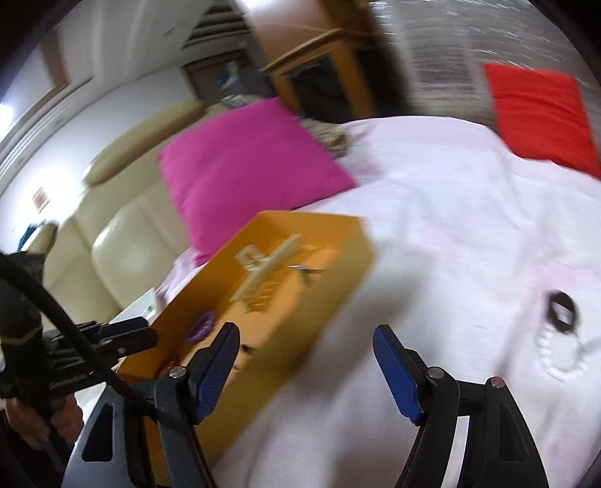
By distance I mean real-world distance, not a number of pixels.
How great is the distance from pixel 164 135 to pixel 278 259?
0.666 m

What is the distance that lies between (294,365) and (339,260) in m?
0.105

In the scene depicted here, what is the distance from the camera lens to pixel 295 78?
74.5 centimetres

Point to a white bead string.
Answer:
[560,357]

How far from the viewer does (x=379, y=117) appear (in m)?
0.730

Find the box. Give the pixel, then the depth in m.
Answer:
(319, 285), 0.197 m

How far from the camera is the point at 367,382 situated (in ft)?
0.543

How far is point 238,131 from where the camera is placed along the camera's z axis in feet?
1.460

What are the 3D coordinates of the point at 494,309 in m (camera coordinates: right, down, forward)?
(0.179, 0.043, 0.161)

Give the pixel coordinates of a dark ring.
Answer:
(562, 312)

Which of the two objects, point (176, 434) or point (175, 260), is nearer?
point (176, 434)

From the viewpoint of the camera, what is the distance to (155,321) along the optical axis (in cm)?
27.8

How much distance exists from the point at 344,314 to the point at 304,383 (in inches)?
3.06

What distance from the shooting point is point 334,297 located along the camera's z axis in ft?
0.702

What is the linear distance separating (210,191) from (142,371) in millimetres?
353

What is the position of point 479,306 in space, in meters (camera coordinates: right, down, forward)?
(0.167, 0.040, 0.171)

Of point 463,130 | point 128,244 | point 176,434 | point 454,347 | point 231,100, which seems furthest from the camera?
point 231,100

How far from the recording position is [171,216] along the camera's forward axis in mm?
504

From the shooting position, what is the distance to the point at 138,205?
48.9 centimetres

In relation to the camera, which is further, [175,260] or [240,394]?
[175,260]
